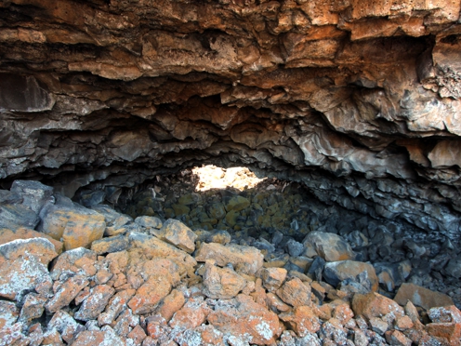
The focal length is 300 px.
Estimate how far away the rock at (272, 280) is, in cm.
302.7
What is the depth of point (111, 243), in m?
2.94
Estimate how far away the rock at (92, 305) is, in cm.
236.3
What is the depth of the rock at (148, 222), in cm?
379.3
